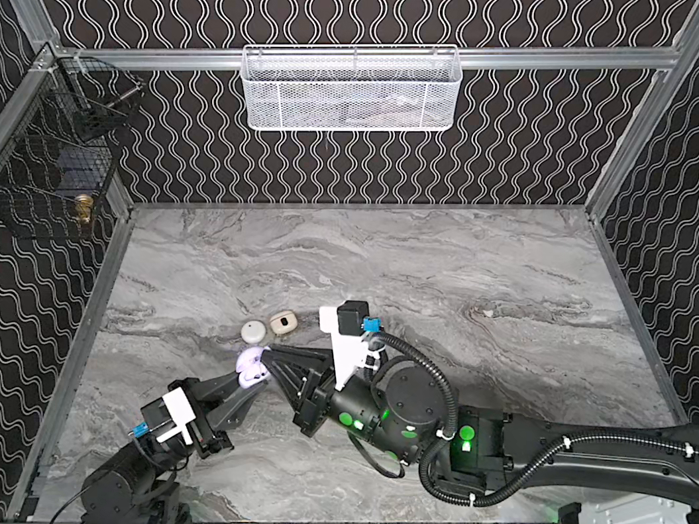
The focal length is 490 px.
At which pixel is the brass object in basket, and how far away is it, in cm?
(83, 201), 83.4 cm
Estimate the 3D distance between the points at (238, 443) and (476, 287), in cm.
58.8
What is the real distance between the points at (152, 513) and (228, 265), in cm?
59.5
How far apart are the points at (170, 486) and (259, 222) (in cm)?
69.0
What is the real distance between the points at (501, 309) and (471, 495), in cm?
61.3
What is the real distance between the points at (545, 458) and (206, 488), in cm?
58.3
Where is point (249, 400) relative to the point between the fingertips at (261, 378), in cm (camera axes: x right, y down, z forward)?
-1.6, 2.9, 0.6
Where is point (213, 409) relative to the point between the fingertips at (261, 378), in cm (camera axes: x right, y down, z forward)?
-5.3, 3.0, -2.8
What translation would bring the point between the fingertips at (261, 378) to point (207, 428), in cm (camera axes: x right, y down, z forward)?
-5.9, 5.0, -3.3
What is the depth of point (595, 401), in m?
0.92
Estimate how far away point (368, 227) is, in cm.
119.7
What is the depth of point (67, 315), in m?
1.03
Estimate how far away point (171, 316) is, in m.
1.04
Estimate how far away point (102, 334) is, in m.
1.01
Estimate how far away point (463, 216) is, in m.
1.22
